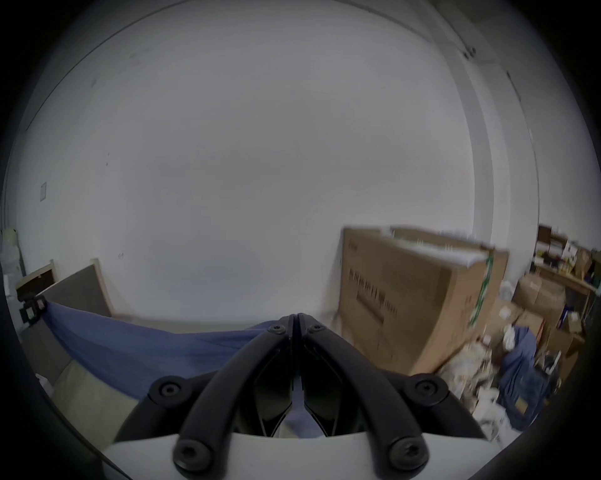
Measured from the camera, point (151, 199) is 64.5 cm away.
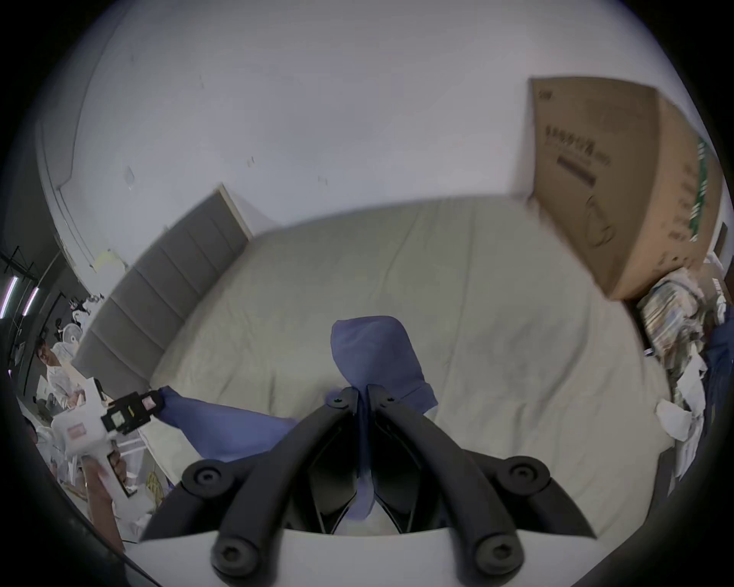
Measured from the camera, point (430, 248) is 59.6 cm away.
